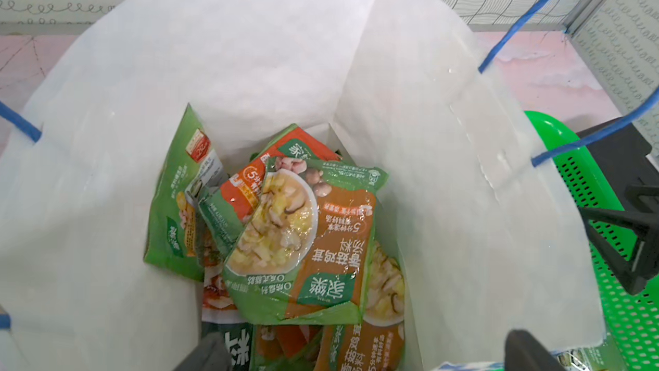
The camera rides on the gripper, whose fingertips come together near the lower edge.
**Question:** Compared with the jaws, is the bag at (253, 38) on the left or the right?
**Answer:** left

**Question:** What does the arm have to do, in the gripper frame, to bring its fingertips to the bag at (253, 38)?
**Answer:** left 8.7cm, up 4.0cm, forward 21.6cm

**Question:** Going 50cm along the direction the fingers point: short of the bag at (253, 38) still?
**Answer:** nope

